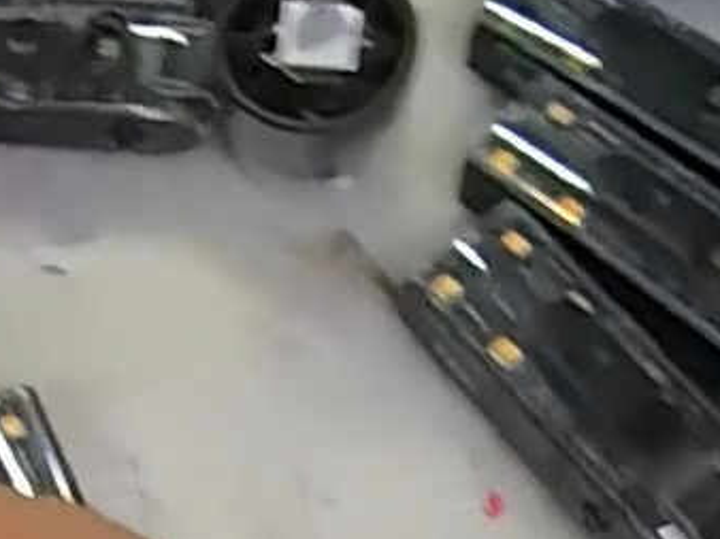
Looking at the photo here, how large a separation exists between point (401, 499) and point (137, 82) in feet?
0.473

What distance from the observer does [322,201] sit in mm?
415

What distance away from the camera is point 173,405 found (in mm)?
374

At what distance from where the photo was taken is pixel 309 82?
1.241ft

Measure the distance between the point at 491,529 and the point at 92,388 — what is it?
11.9 cm

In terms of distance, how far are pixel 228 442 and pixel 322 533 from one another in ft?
0.119

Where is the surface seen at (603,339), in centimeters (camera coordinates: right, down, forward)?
(6.5, 1.9, 36.7)

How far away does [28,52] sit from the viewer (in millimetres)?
385

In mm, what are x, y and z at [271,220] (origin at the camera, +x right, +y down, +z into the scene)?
(-28, -15, 409)

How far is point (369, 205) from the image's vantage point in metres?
0.418

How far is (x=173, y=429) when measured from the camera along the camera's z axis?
372 millimetres

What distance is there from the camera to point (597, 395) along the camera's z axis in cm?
36.4

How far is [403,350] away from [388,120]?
0.069 m

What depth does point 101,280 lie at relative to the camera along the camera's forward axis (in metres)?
0.391

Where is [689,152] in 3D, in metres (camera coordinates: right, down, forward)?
(0.097, -0.035, 0.412)

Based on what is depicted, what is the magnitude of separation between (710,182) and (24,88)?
0.678 ft

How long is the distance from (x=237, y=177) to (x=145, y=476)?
0.328ft

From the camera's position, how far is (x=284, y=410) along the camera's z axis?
0.381 m
